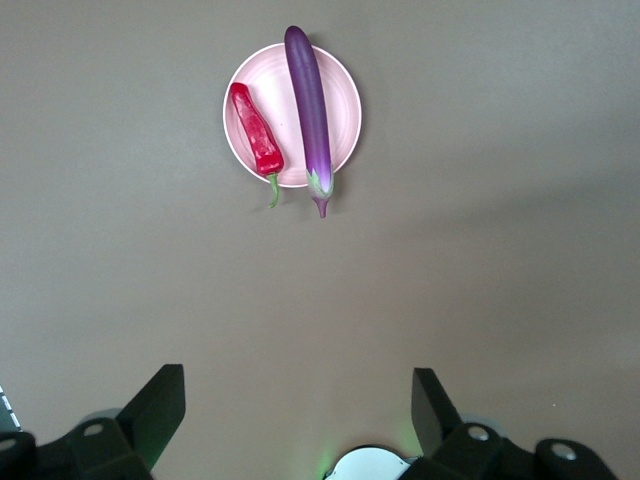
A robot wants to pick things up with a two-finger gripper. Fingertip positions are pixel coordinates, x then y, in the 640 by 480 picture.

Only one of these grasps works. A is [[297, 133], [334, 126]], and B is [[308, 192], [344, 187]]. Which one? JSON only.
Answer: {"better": "A", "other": "off_balance"}

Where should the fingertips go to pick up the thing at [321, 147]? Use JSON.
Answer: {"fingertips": [[294, 131], [335, 124]]}

